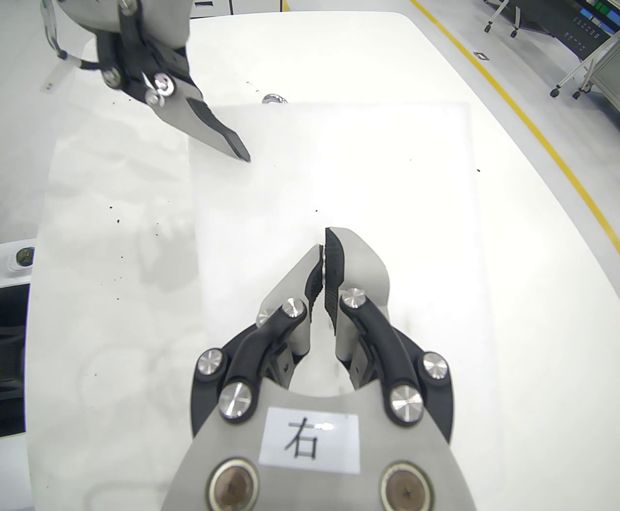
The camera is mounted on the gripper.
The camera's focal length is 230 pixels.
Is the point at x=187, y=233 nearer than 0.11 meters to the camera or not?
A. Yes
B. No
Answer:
B
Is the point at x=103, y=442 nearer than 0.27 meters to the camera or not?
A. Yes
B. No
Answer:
A
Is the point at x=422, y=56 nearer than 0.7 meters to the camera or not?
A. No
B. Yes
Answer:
B
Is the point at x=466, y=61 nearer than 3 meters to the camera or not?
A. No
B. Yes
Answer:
B
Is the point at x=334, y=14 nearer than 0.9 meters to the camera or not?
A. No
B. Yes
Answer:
B
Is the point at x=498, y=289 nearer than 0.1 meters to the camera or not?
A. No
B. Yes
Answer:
A
